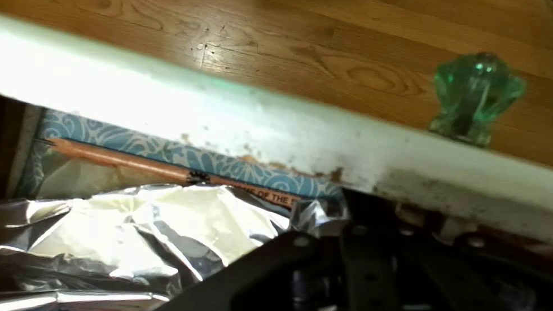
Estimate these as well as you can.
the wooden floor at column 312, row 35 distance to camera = 32.9 inches.
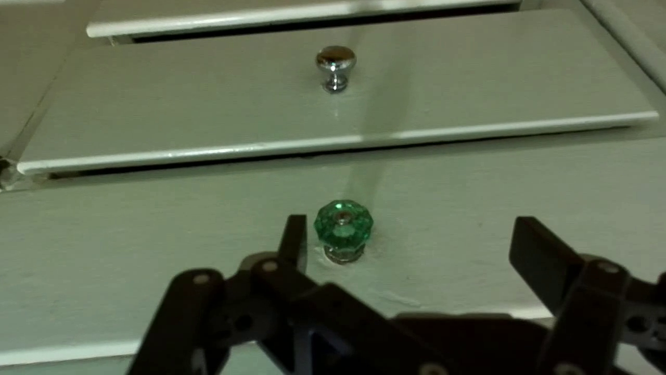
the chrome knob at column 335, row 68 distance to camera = 10.9 inches.
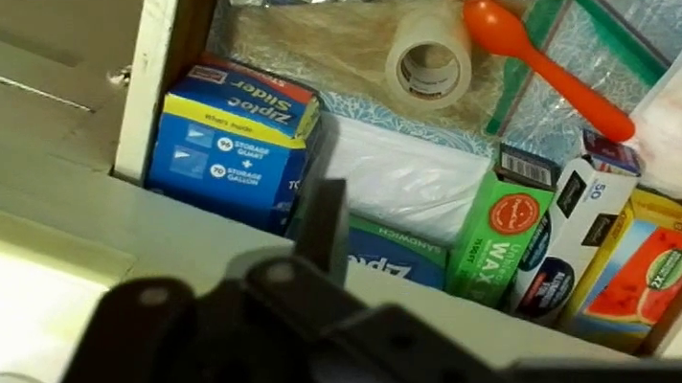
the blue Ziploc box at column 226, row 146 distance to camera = 19.5 inches.
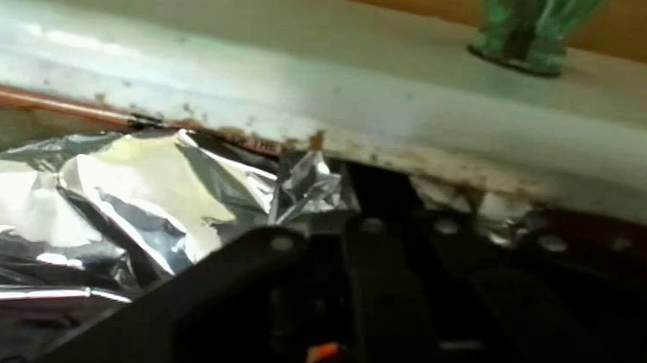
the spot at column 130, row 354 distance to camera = 3.6 inches.
